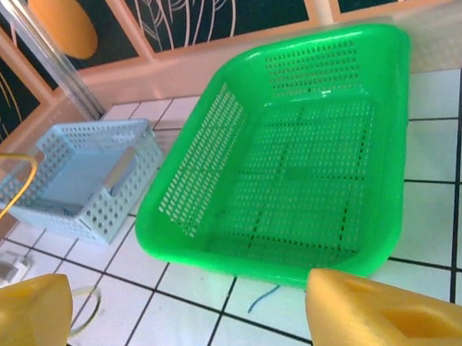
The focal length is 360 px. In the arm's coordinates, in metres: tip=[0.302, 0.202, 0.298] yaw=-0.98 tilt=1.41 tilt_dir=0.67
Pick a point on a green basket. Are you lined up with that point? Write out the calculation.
Green basket: at (298, 163)
Where the gripper would land if it went straight down: below the picture
Gap right in the picture: about 0.046 m
Gap up in the picture: about 0.332 m
Picture right, in the arm's axes = (cos(yaw), sin(yaw)) = (cos(-0.98), sin(-0.98)) = (0.557, -0.830)
Picture up, in the arm's axes = (-sin(yaw), cos(yaw)) = (0.830, 0.557)
Move = gap right * picture right + gap up * picture up = 0.046 * (0.557, -0.830) + 0.332 * (0.830, 0.557) = (0.301, 0.147) m
New position = tip + move = (0.302, 0.202) + (0.301, 0.147) = (0.603, 0.349) m
Length of the move = sqrt(0.301^2 + 0.147^2) = 0.335 m
Lined up (within 0.02 m)? 0.335 >= 0.02, so no
